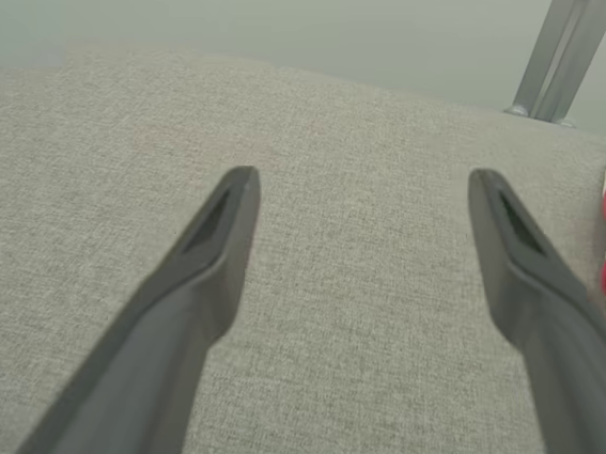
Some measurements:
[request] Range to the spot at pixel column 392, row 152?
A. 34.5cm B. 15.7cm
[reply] A
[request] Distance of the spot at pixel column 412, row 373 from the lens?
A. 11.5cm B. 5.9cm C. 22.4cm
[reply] C
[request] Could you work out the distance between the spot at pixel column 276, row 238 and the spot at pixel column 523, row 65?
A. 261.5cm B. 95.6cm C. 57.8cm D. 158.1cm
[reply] C
